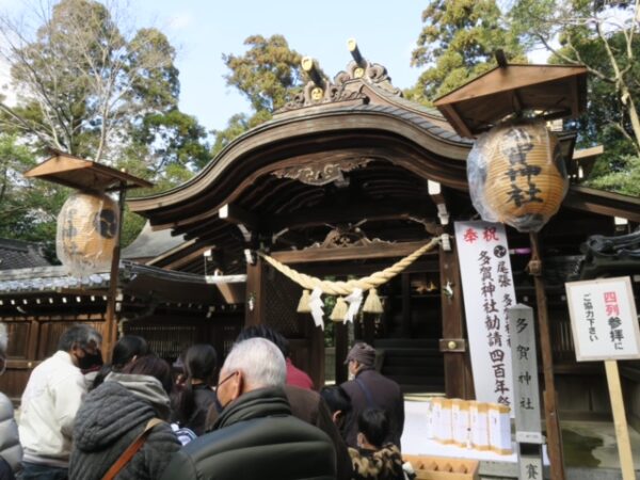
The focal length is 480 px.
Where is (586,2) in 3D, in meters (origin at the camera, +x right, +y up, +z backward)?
(10.06, 8.97, -18.31)

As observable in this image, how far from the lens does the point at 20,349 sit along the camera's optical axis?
35.2 ft

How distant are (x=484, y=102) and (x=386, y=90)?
784 centimetres

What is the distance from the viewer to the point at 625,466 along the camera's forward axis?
11.4 feet

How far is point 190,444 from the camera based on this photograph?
4.77ft

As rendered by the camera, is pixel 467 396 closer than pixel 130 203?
Yes

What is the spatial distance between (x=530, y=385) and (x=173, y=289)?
6.69 m

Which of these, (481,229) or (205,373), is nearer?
(205,373)

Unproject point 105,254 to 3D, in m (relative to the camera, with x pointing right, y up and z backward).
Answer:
(-2.42, -0.16, -5.45)

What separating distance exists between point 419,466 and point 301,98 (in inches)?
265

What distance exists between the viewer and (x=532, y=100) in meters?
4.12

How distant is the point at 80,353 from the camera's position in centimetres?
321

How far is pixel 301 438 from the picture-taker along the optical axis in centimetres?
162

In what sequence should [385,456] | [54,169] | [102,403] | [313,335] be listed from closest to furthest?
1. [102,403]
2. [385,456]
3. [54,169]
4. [313,335]

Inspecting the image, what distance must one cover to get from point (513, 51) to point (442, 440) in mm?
18208

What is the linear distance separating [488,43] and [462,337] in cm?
1913

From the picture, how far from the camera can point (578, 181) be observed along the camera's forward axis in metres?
7.83

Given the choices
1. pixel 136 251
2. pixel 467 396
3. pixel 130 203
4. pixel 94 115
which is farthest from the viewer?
pixel 94 115

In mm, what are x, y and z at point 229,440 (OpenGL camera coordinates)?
(-270, -598, -1449)

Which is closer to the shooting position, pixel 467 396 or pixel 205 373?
pixel 205 373

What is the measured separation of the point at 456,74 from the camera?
73.0 ft

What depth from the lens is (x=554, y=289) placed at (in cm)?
795

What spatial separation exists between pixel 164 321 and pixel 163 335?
0.34 m
